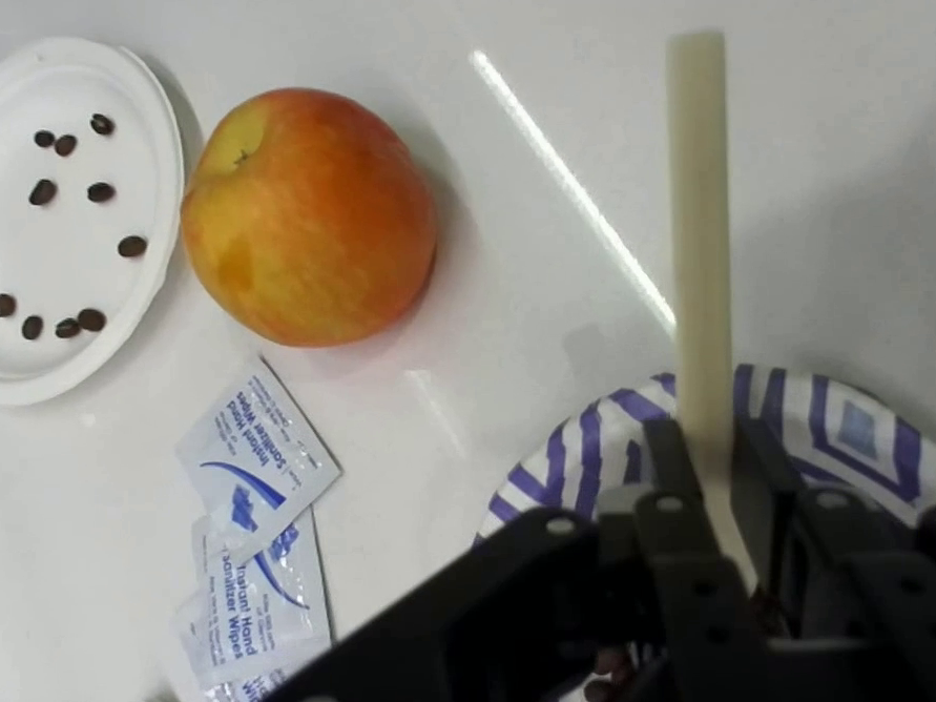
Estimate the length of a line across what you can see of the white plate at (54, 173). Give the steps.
True size: about 15.8 cm
Edges: (3, 404), (84, 40)
Size in pixels = sqrt((84 - 3)^2 + (404 - 40)^2) = 373 px
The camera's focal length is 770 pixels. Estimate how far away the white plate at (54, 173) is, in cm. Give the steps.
Depth = focal length * true size / size in pixels = 770 * 15.8 / 373 = 32.6 cm
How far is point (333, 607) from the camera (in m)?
0.262
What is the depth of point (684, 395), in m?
0.158
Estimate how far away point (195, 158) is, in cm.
30.9
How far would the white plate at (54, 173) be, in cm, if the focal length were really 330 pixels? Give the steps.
Depth = focal length * true size / size in pixels = 330 * 15.8 / 373 = 14.0 cm
